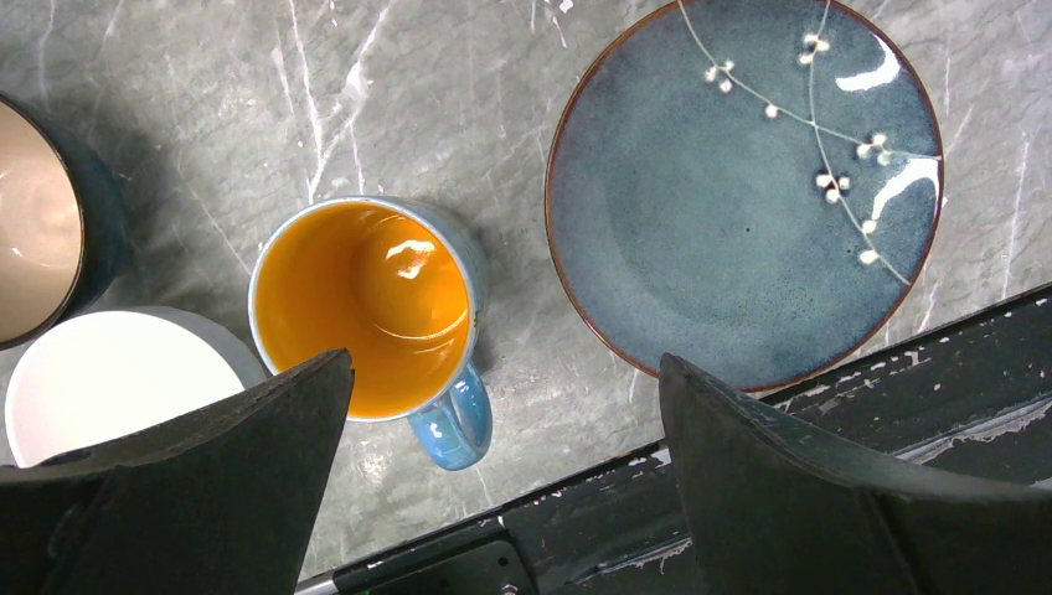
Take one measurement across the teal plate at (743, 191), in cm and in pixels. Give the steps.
Actual size ≈ 21.1 cm
Edges: (546, 195), (940, 195)
Size in the image = 940 - 546 = 394 px
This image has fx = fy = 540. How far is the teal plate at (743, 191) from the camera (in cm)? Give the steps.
Depth = focal length × actual size / size in the image = 540 × 21.1 / 394 = 28.9 cm
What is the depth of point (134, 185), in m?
0.298
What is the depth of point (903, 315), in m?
0.322
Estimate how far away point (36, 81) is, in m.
0.288
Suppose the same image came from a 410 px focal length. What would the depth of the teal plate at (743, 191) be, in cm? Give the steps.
Depth = focal length × actual size / size in the image = 410 × 21.1 / 394 = 22.0 cm
